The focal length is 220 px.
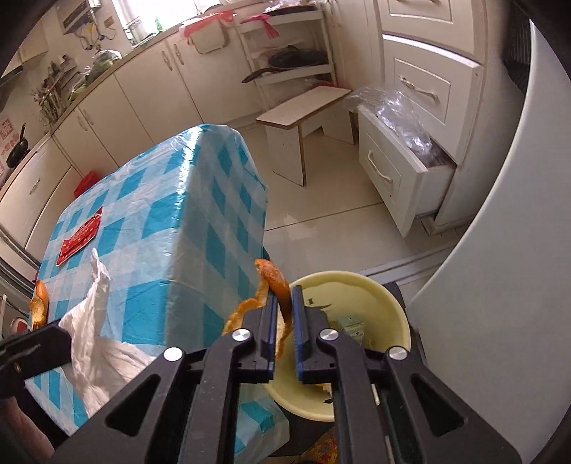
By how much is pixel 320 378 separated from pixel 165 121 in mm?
1447

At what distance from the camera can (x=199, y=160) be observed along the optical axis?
283 millimetres

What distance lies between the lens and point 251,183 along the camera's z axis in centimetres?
54.6

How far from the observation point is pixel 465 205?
1.390ft

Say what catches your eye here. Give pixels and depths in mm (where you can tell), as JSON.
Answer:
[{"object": "small white stool", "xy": [303, 118], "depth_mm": 616}, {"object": "curled orange peel", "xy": [275, 282], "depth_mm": 114}, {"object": "pale yellow bin", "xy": [375, 303], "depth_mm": 314}, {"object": "open low drawer", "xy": [400, 168], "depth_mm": 419}, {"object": "red packet", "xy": [80, 237]}, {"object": "white refrigerator", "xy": [500, 268]}]

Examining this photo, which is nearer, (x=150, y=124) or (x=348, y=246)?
(x=348, y=246)

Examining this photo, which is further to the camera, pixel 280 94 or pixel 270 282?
pixel 280 94

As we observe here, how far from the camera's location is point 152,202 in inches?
9.32

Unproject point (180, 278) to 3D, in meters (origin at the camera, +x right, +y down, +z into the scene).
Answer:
(-0.093, 0.035, 0.177)

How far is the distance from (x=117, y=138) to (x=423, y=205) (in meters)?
1.653

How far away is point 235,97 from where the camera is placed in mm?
1027

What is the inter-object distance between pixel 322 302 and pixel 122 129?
1.502 metres

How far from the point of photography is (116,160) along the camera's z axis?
1142 mm

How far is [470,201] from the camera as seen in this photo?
41.1 cm

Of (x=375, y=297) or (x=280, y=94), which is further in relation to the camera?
(x=280, y=94)

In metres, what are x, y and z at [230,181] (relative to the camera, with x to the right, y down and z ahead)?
(-0.109, -0.113, 0.410)

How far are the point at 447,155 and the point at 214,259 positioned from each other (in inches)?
19.60

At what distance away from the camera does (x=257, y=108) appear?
1107mm
